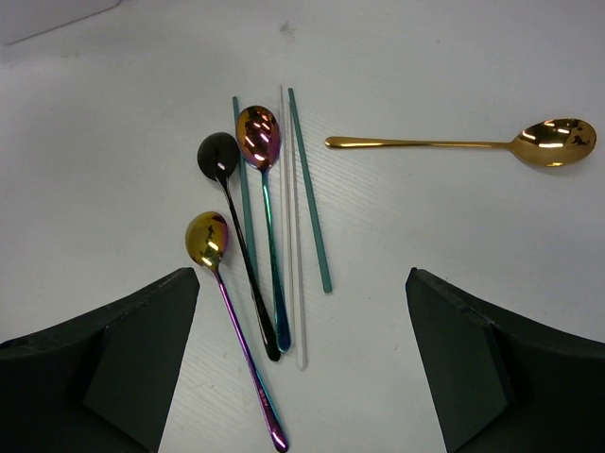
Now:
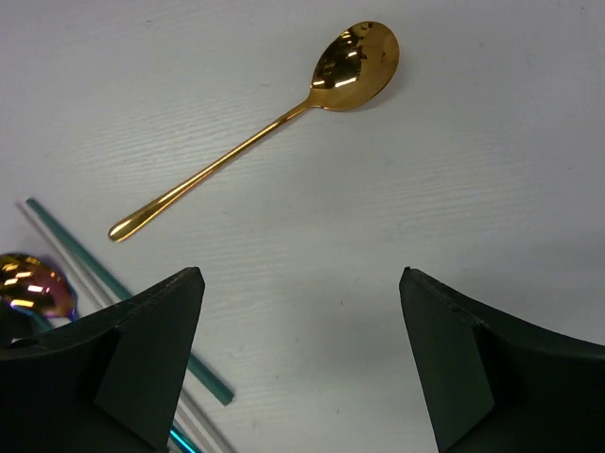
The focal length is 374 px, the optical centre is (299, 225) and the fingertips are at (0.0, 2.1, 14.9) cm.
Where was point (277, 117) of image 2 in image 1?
[480, 141]
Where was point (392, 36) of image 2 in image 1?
[597, 138]
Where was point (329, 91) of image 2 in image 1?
[531, 145]
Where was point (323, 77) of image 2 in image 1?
[536, 134]
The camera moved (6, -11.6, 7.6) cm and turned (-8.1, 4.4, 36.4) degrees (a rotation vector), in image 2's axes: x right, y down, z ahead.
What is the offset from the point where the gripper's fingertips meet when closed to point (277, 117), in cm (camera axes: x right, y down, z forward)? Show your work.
In image 1: (480, 141)
Lens distortion: small
With the camera's turn undone = (480, 141) rotated by (8.1, -4.4, -36.4) degrees = (354, 2)
Disparity in y = 2 - 117 = -115 px
Pixels from centre = 2 - 225 = -223 px
Depth = (focal length · move down - pixels from centre · move ahead) / disparity = (374 · (-11.6) - (-223) · 7.6) / (-115) = (-4338.4 - (-1694.8)) / (-115) = -2643.6 / (-115) = 23.0 cm
Right of the camera = (x - centre x) · depth / focal length = (277 - 299) · 23.0 / 374 = -1.4 cm
Down from the camera = (y - centre y) · depth / focal length = (117 - 225) · 23.0 / 374 = -6.6 cm
From the fingertips = (right, down, depth) - fingertips = (-1.4, -6.6, 23.0) - (0.0, 2.1, 14.9) = (-1.4, -8.7, 8.1) cm
Is that point where the fingertips would close? no
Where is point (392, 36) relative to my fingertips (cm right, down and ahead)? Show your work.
In image 1: (597, 138)
Lens distortion: small
With the camera's turn undone = (597, 138) rotated by (8.1, -4.4, -36.4) degrees = (448, -70)
Disparity in y = -70 - 36 = -106 px
Pixels from centre = -70 - 225 = -295 px
Depth = (focal length · move down - pixels from centre · move ahead) / disparity = (374 · (-11.6) - (-295) · 7.6) / (-106) = (-4338.4 - (-2242)) / (-106) = -2096.4 / (-106) = 19.8 cm
Right of the camera = (x - centre x) · depth / focal length = (392 - 299) · 19.8 / 374 = 4.9 cm
Down from the camera = (y - centre y) · depth / focal length = (36 - 225) · 19.8 / 374 = -10.0 cm
From the fingertips = (right, down, depth) - fingertips = (4.9, -10.0, 19.8) - (0.0, 2.1, 14.9) = (4.9, -12.1, 4.9) cm
Is that point where the fingertips would close? no
